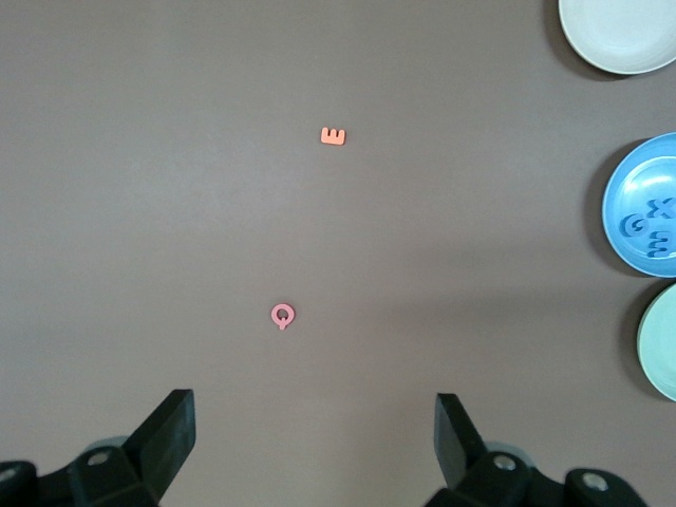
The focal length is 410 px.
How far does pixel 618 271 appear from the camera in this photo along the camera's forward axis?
59.2cm

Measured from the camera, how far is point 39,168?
589mm

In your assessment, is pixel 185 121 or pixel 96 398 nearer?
pixel 185 121

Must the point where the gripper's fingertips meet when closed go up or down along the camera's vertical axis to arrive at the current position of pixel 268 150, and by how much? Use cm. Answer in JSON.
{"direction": "up", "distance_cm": 21.5}

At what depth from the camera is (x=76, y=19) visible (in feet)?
1.85

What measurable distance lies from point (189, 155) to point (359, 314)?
33.6 cm

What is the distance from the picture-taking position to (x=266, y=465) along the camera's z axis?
0.64m

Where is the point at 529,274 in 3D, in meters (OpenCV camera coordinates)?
(0.275, 0.023, 0.595)

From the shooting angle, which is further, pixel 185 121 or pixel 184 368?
pixel 184 368

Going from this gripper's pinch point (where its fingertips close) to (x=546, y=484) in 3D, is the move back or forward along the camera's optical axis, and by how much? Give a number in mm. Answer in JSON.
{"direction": "back", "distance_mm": 61}

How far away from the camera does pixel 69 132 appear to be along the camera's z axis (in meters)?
0.58

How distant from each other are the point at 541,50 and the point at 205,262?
1.837ft

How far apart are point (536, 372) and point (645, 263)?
0.22 metres

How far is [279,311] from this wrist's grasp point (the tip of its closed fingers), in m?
0.45

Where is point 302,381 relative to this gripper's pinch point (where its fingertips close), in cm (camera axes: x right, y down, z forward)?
(-4.8, 12.5, 45.6)

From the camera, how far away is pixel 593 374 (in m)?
0.61

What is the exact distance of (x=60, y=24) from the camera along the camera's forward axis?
0.56 meters

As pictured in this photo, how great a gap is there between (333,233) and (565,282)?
34.7 cm

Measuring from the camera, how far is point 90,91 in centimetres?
57.5

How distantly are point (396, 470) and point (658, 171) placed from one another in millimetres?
581

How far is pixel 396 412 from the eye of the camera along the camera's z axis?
0.62 meters

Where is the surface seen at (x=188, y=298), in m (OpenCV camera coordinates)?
(-0.227, 0.060, 0.608)

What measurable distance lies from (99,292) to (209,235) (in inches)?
7.50

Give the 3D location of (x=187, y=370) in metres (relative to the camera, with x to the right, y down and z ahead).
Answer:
(-0.235, 0.171, 0.622)

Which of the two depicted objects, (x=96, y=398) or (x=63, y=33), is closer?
(x=63, y=33)
